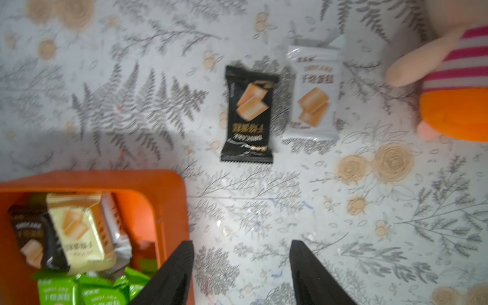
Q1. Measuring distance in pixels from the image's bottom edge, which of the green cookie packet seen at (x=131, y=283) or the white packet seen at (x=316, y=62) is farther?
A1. The white packet.

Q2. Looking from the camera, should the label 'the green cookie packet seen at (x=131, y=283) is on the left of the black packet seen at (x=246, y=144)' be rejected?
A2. No.

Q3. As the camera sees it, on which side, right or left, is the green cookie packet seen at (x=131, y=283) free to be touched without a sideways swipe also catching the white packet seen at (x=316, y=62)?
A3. Left.

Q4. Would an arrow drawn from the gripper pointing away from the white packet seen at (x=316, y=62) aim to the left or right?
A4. Left.

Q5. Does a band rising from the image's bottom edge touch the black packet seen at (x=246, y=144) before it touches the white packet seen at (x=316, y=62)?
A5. Yes.

